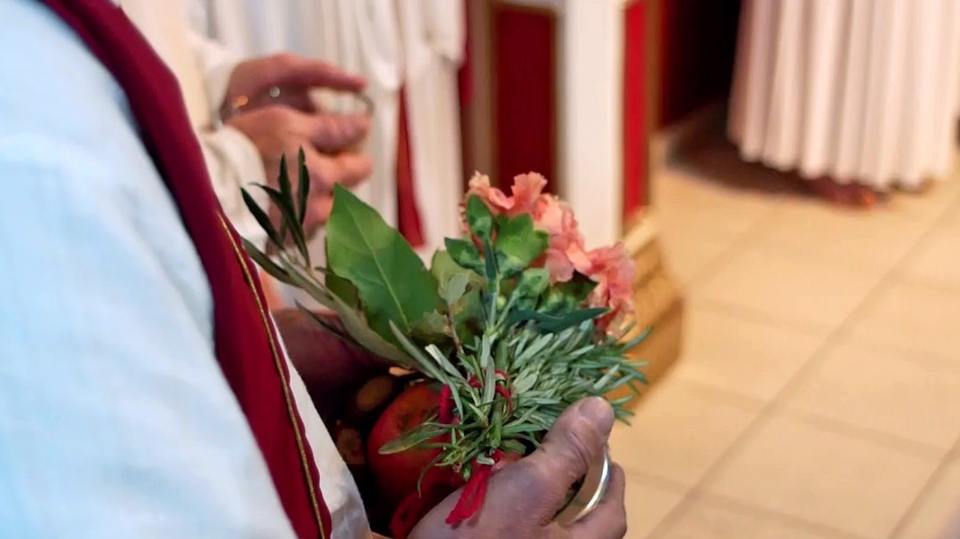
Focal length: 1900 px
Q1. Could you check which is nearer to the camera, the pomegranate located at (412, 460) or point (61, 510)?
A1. point (61, 510)

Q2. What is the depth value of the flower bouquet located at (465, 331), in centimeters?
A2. 108.3 cm

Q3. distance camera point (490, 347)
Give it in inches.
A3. 41.9 in

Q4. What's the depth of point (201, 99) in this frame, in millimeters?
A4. 1546 mm

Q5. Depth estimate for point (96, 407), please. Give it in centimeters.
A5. 73.2 cm

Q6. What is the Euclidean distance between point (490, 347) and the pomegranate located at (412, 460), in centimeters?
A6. 7.9 cm

